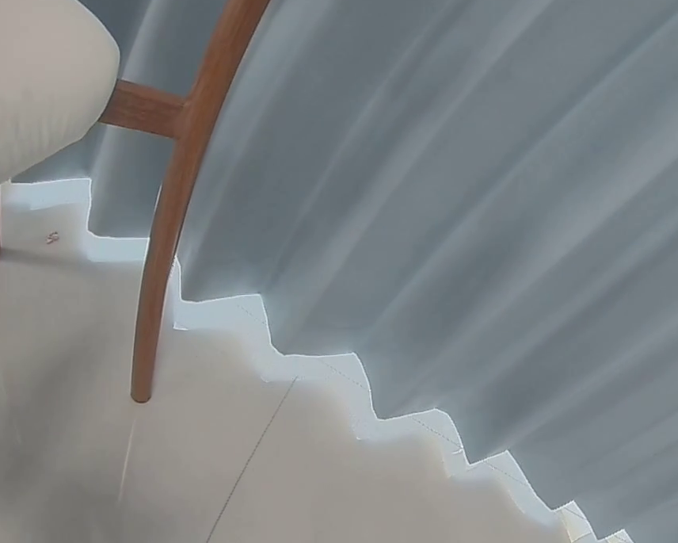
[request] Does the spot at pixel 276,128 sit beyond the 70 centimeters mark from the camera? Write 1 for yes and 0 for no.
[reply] 0
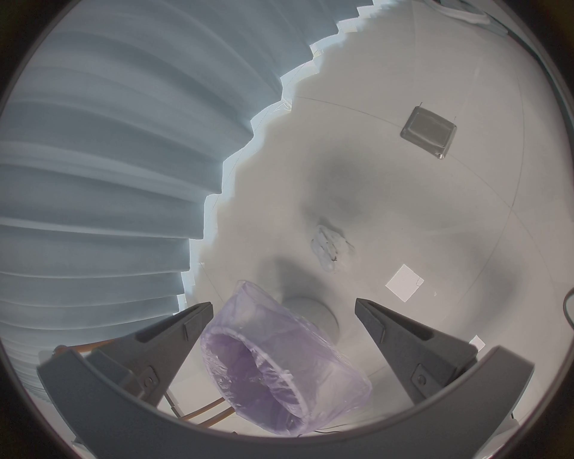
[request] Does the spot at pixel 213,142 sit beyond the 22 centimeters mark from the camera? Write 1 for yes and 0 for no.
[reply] 1
